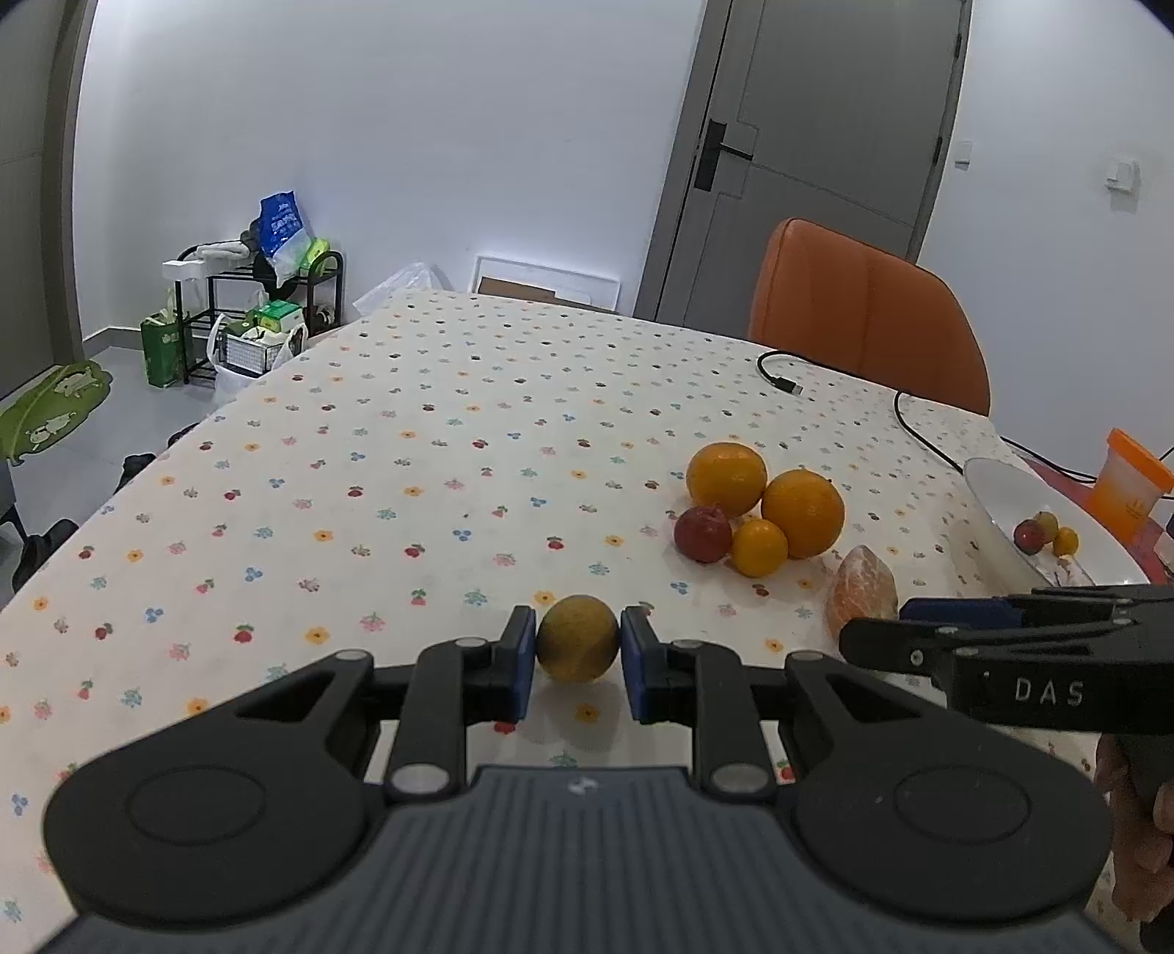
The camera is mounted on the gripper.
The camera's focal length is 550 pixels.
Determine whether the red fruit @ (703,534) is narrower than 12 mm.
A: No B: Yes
A
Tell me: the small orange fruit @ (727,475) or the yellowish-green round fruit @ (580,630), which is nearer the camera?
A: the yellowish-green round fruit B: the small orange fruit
A
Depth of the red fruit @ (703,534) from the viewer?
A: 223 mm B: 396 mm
A
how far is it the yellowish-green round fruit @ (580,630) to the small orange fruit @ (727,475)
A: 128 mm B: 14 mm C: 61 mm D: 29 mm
A
